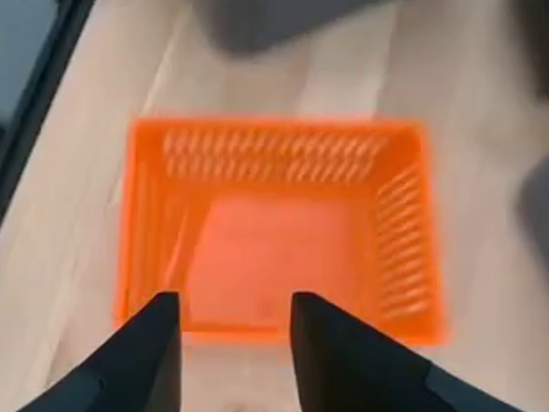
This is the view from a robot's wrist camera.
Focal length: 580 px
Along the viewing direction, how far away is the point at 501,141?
14.6 in.
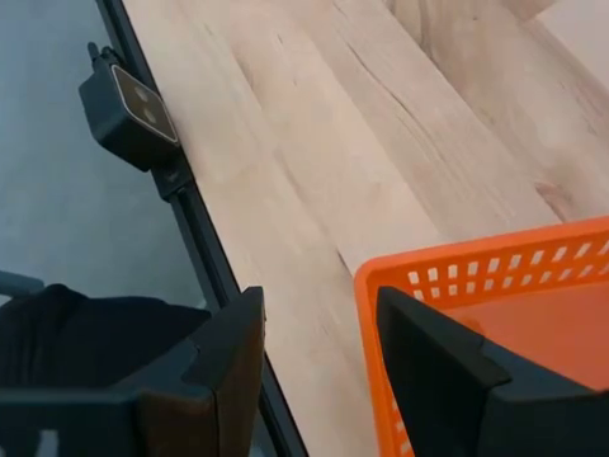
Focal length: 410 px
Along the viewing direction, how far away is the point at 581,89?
7.7 in.
